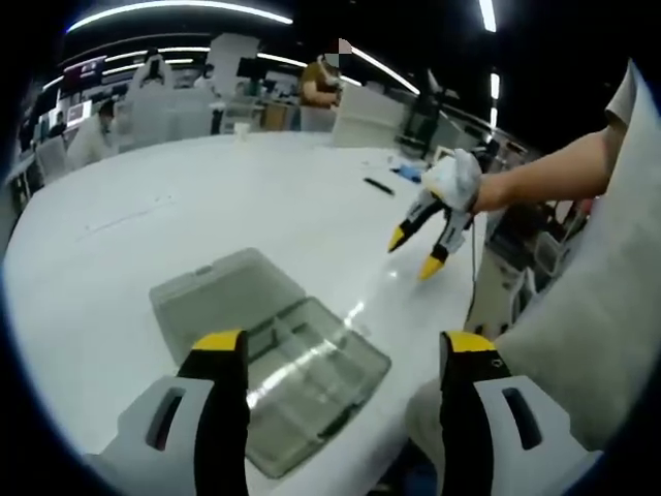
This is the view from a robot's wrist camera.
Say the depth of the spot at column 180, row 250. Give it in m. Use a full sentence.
The spot at column 180, row 250 appears at a camera distance of 0.283m.
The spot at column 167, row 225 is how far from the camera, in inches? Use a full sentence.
The spot at column 167, row 225 is at a depth of 12.4in.
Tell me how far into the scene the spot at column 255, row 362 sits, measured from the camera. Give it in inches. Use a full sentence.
The distance between the lens and the spot at column 255, row 362 is 7.7in.
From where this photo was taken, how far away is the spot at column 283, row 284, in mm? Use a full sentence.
The range from the camera to the spot at column 283, row 284 is 268mm.
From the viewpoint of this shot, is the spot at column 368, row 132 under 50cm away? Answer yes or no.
no
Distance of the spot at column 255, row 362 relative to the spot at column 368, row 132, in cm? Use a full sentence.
The real-world distance between the spot at column 368, row 132 and the spot at column 255, row 362 is approximately 136.1cm.
